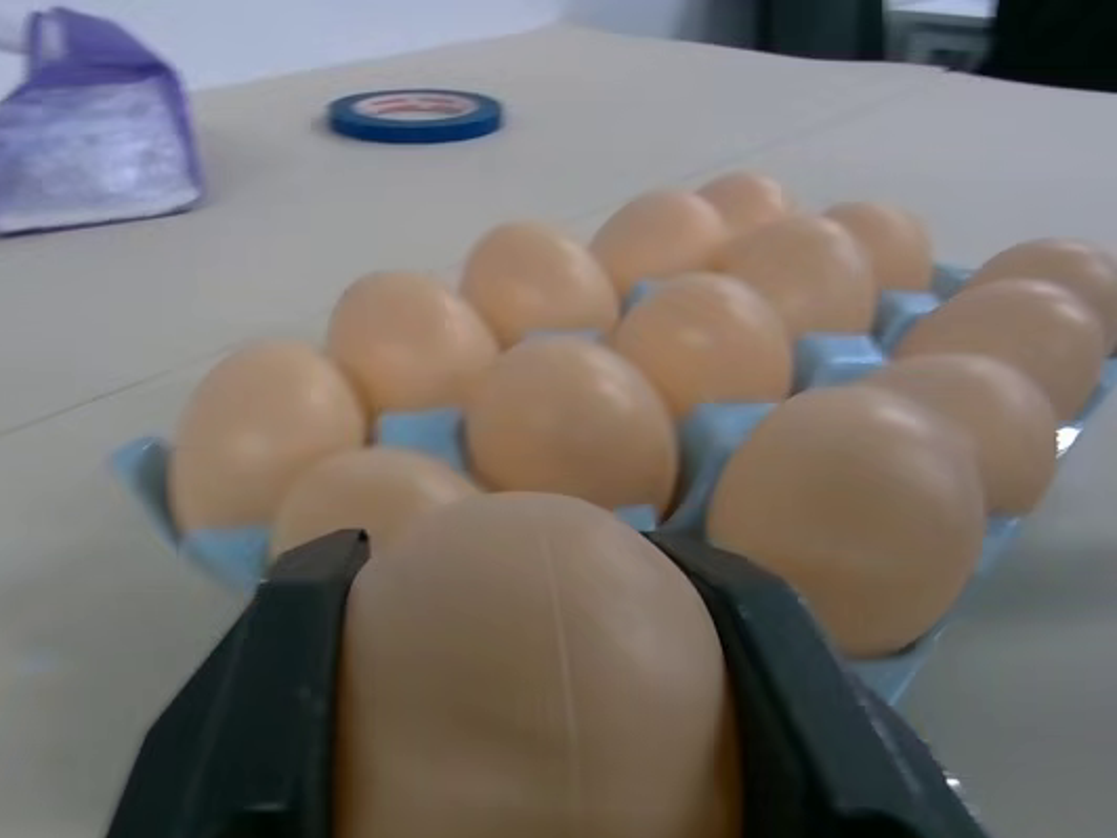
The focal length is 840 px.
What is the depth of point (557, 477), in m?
0.153
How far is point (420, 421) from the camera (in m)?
0.176
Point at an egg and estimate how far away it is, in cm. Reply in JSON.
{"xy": [532, 755], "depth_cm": 6.4}
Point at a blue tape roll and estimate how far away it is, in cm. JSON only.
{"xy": [414, 110], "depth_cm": 54.2}
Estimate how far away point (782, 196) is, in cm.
24.9
